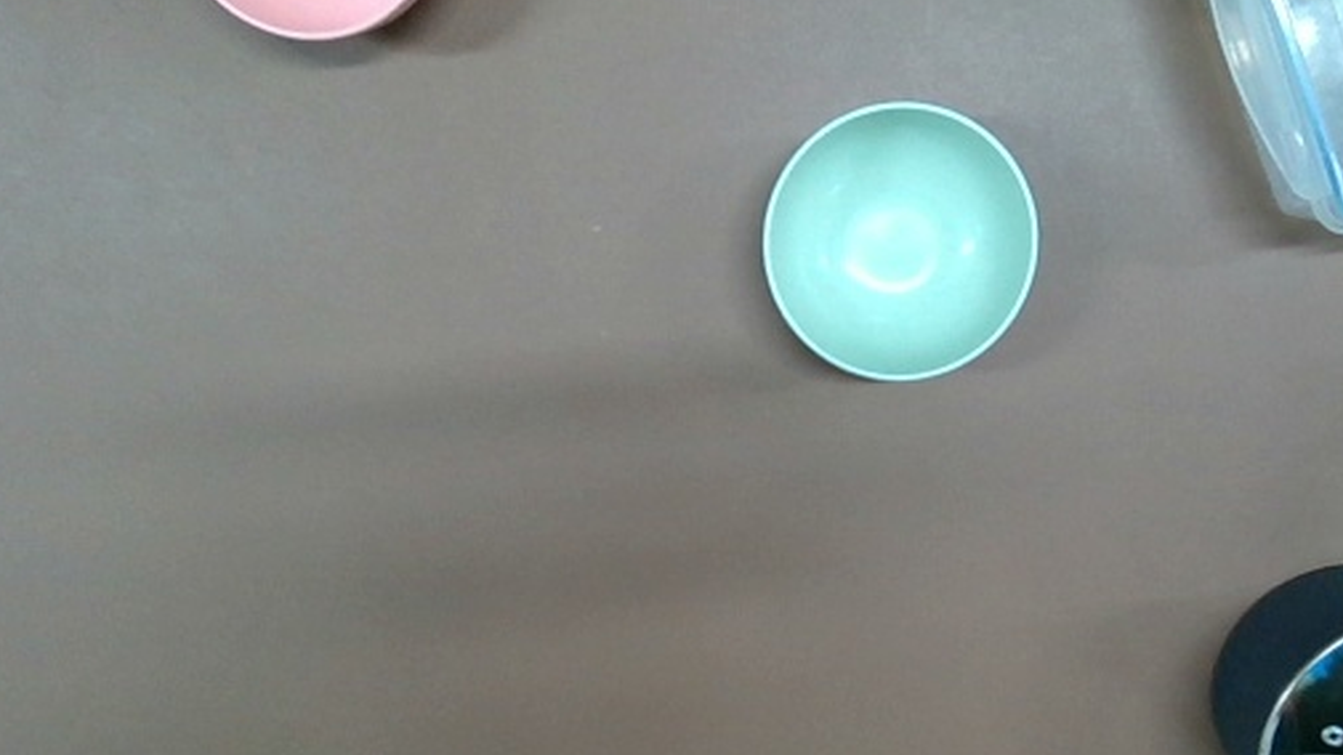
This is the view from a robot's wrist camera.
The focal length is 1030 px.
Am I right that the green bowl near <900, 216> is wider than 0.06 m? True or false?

True

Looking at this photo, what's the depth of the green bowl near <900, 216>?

54.6 cm

